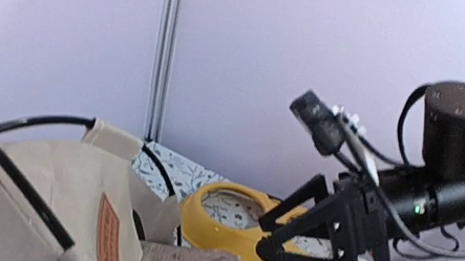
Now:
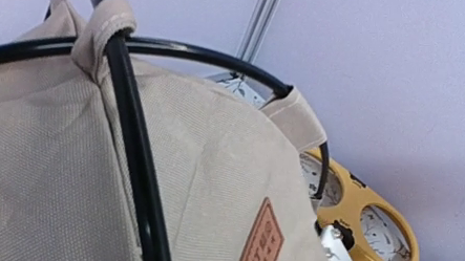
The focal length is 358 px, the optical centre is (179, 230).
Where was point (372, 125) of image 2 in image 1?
[276, 150]
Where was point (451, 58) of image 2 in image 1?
[325, 69]
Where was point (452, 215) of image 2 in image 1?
hidden
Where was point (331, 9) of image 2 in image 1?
[215, 61]
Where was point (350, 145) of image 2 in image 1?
[263, 173]
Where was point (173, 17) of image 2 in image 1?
[83, 102]
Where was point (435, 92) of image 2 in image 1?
hidden
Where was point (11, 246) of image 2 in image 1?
out of view
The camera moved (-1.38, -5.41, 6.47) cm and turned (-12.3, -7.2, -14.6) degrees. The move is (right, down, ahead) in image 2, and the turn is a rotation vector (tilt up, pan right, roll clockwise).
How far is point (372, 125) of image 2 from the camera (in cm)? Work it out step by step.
Same point in image 1: (276, 150)
Lens distortion: too large to triangulate
Depth by eye ≈ 61.4 cm
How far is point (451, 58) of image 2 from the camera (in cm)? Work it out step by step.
Same point in image 1: (325, 69)
Lens distortion: too large to triangulate
Depth by eye ≈ 42.8 cm
